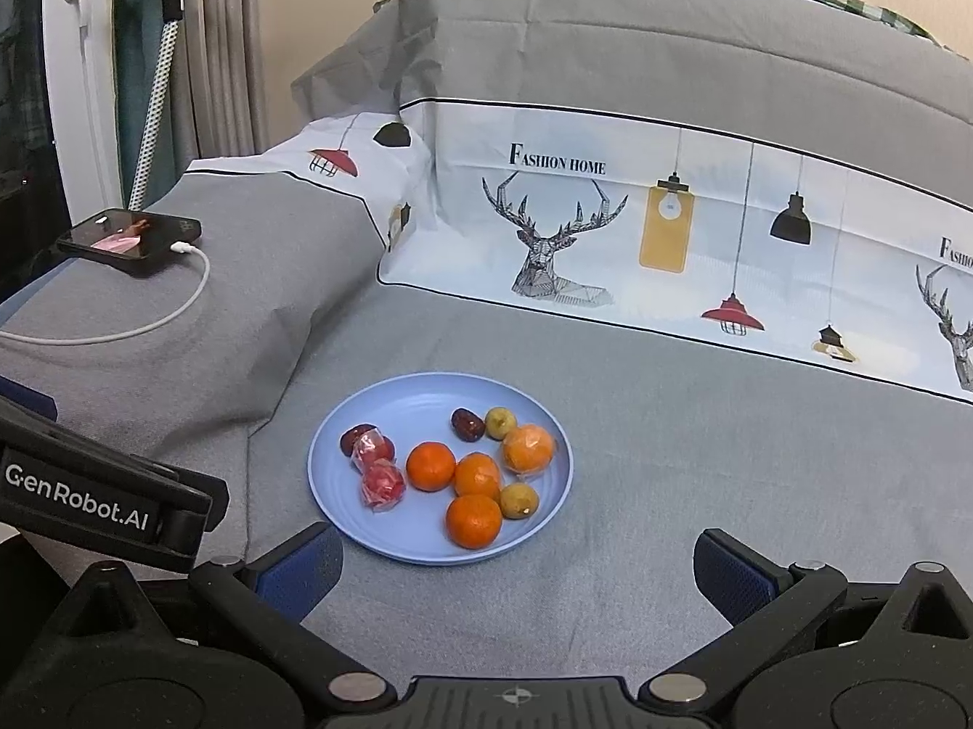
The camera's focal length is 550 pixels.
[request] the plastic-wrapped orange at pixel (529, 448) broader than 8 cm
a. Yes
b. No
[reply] b.
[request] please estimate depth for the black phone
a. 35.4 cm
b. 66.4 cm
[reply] a.
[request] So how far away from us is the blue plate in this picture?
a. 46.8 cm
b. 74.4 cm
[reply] a.
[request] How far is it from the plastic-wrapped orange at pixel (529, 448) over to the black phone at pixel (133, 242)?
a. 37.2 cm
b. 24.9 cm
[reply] a.
